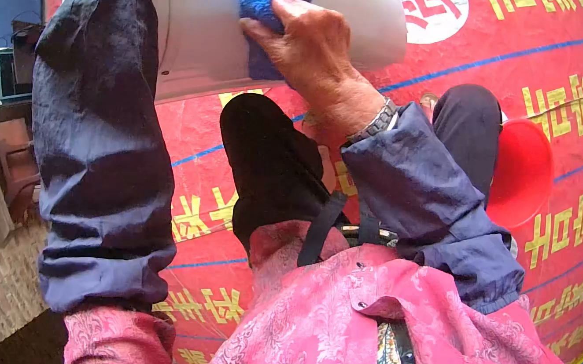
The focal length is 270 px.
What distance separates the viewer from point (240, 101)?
52.6cm

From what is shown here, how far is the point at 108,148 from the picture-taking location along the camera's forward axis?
0.16 m

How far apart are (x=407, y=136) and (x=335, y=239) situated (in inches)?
7.87

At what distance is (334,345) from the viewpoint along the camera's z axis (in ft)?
0.55

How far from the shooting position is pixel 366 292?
21.4 cm

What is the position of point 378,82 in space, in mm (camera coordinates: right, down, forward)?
(302, -336, 857)

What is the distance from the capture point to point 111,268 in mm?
152

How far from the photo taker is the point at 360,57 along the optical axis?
854mm

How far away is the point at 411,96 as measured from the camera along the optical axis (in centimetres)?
82.9

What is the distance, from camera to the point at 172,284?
1340 mm

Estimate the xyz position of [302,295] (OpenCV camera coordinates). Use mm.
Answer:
(12, 103, 232)

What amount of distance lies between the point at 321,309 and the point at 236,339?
0.235 feet

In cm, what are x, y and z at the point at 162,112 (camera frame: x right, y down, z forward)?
(-58.7, -32.1, 111.6)

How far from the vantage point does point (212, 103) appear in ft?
3.28

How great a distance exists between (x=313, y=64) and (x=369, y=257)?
20.4 centimetres

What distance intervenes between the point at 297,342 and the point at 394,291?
0.333ft
